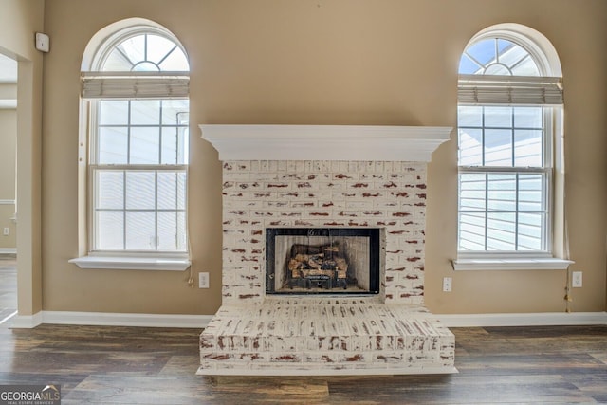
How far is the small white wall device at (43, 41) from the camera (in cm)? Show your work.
Edge pixels: (42, 33), (42, 52)
Physical size ≈ 16.1 cm
Apparent size = 52 - 33 = 19 px
Focal length ≈ 310 px
Distance = focal length * physical size / apparent size = 310 * 16.1 / 19 = 262.7 cm
